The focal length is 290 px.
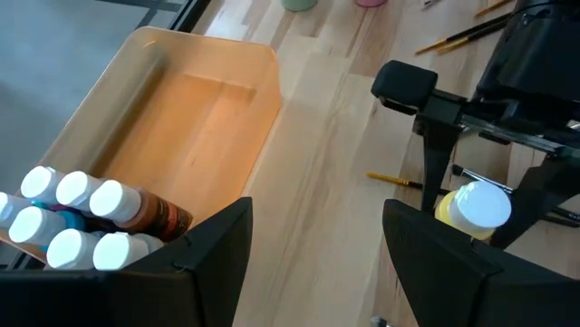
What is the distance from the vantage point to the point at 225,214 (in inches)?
3.60

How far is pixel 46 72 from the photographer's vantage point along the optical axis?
1824 millimetres

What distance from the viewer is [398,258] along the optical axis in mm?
94

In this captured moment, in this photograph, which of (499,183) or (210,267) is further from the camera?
(499,183)

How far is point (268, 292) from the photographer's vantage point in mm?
258

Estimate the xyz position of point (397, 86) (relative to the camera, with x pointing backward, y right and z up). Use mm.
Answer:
(-203, 73, 55)

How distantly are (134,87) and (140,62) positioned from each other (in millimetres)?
31

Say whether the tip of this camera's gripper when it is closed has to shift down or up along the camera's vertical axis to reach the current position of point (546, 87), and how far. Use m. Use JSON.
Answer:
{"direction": "up", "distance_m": 0.061}

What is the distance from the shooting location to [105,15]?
76.54 inches

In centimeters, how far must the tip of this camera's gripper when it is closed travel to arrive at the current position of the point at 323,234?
16.7

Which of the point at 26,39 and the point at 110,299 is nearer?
the point at 110,299

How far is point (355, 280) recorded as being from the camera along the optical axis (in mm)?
249

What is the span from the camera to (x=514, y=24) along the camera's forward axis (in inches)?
7.52

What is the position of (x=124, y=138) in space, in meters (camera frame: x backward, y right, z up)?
(-0.355, -0.204, 0.034)

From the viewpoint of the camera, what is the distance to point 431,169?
0.21 meters

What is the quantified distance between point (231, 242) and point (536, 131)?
205 mm

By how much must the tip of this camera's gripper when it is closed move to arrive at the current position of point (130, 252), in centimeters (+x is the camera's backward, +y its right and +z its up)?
(-8.2, -11.6, -3.8)

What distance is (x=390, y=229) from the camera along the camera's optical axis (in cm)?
10.0

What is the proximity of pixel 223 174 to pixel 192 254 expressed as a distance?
190 millimetres

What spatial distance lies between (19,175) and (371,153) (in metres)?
1.93

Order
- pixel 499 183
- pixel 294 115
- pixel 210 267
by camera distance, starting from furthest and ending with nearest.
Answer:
1. pixel 294 115
2. pixel 499 183
3. pixel 210 267

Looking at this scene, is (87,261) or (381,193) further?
(381,193)

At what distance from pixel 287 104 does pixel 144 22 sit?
6.378 ft

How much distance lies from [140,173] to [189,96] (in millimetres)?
111

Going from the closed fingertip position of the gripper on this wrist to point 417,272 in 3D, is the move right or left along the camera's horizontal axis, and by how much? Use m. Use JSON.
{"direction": "right", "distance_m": 0.025}

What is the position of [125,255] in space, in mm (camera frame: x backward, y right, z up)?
(-187, -107, -57)

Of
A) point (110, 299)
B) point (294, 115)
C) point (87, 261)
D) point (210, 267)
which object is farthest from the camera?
point (294, 115)
